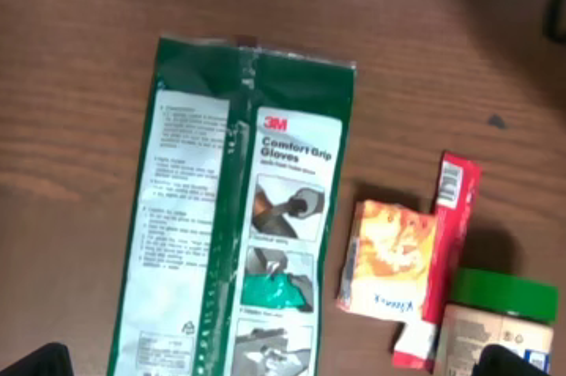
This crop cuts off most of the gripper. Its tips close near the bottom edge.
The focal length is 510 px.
need to line the fingers up with the jar located at 502,310, which way, left or right?
right
After going 16 in forward, am I still short of the jar located at 502,310? Reply YES or NO.
NO
